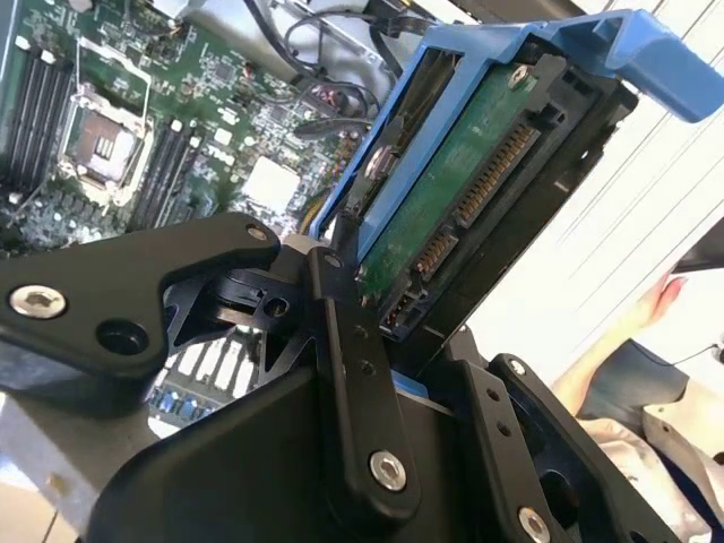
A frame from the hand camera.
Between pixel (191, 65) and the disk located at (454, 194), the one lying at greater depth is pixel (191, 65).
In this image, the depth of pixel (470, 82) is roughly 115 millimeters.
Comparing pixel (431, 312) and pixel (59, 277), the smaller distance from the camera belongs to pixel (59, 277).
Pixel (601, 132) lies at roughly 92 millimeters from the camera.
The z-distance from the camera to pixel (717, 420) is 1104 millimeters.
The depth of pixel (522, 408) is 112 millimeters.
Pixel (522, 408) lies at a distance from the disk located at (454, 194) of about 56 millimeters.
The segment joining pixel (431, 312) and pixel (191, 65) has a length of 400 millimeters.
